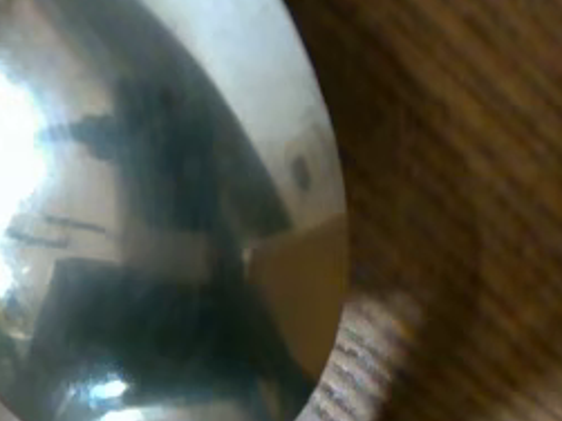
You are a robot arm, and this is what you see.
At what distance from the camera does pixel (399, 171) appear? It's 83 mm away.
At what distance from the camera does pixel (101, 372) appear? It's 76 mm away.
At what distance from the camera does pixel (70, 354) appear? It's 76 mm away.
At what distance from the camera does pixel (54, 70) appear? It's 67 mm away.
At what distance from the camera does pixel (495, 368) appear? It's 95 mm away.
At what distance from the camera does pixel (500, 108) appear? It's 81 mm away.
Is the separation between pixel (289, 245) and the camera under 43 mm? nope
